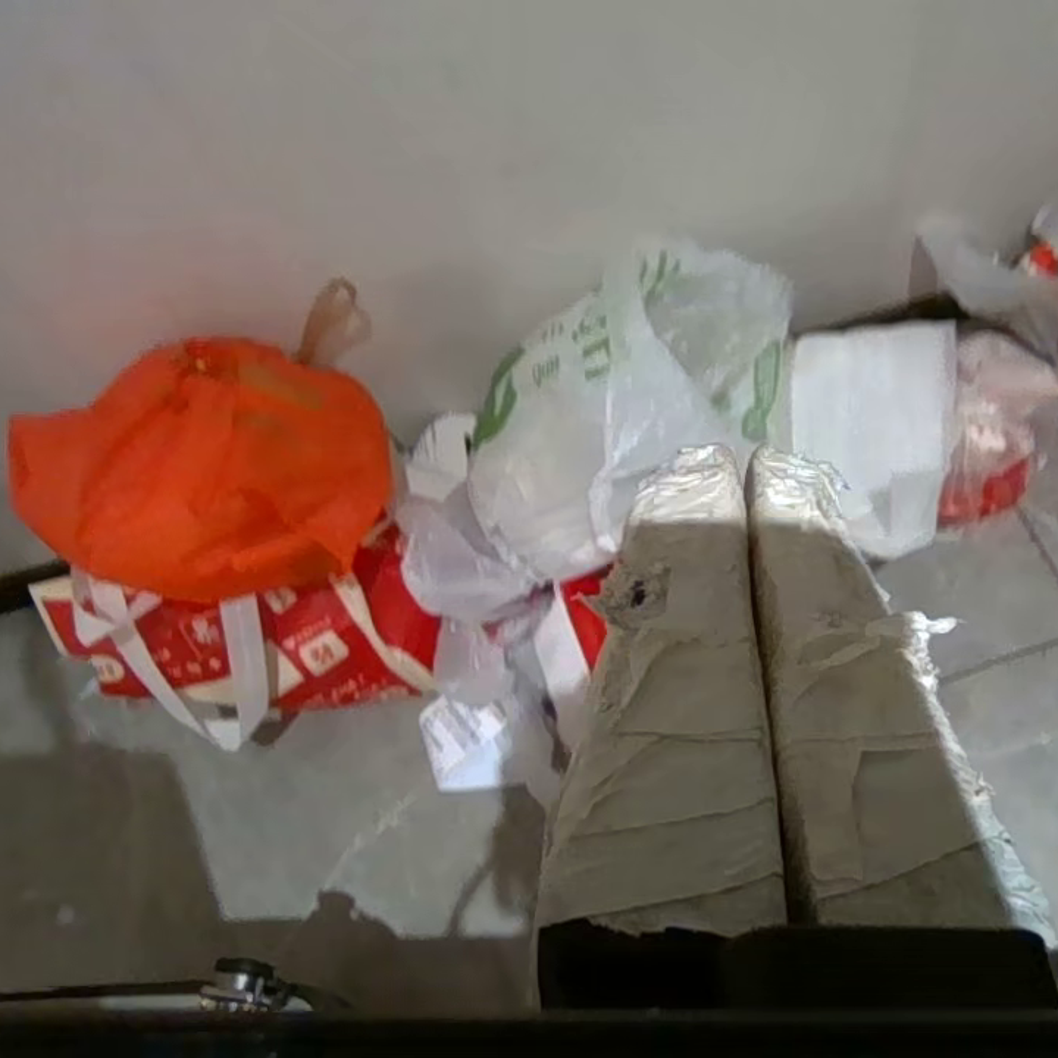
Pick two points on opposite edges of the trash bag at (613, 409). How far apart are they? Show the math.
Physical span ≈ 32.4 cm
Endpoints: (478, 517), (781, 277)
Span in the image = √((781 − 478)² + (517 − 277)²) = 387 px
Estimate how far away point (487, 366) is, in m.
0.86
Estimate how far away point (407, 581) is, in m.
0.72
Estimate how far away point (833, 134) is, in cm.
76.9
